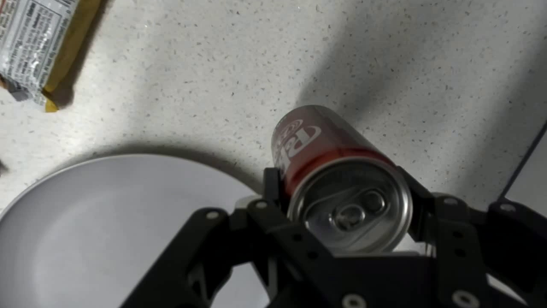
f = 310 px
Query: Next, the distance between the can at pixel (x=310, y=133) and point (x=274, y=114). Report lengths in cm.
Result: 10.0cm
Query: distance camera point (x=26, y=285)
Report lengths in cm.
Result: 26.8cm
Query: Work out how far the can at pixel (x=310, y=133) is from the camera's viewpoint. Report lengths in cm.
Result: 16.1cm
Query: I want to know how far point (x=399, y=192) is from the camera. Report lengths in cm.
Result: 13.5cm
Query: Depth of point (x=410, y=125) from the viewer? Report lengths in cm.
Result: 27.7cm
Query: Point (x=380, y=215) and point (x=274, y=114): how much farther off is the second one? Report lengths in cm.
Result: 11.7cm
